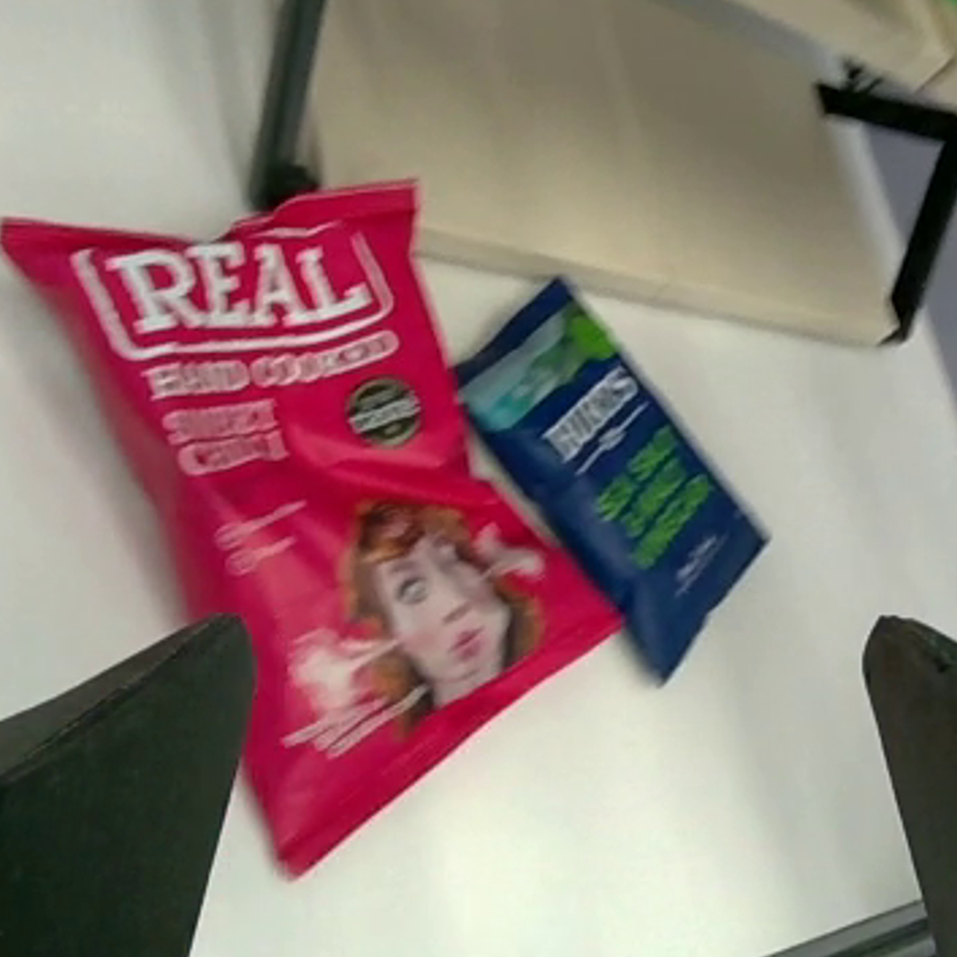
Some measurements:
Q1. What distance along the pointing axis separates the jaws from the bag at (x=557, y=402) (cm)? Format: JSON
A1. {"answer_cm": 31.2}

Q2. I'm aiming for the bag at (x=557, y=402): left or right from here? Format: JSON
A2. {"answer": "left"}

